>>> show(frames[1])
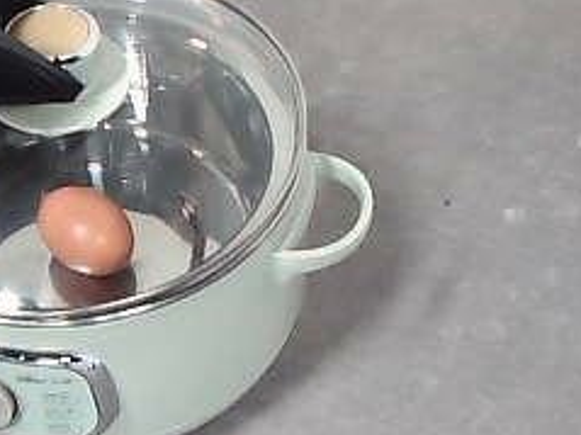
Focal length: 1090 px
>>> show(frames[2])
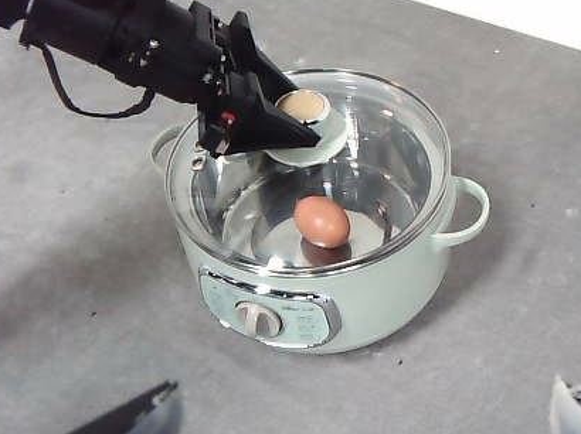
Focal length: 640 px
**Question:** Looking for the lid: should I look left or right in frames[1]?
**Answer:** left

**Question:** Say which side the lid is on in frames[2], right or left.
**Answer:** right

